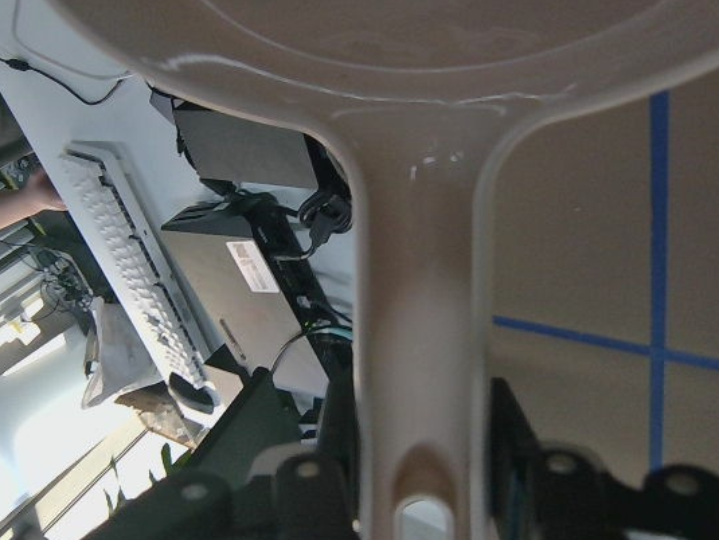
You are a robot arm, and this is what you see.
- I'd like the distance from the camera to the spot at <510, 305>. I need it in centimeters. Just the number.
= 42.6
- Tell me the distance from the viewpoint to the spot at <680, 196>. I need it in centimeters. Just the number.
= 32.7
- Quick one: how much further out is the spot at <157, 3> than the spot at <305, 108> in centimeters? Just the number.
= 2.3
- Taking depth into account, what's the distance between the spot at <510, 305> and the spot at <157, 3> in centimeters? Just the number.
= 31.5
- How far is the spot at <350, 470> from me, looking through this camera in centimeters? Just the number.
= 12.5
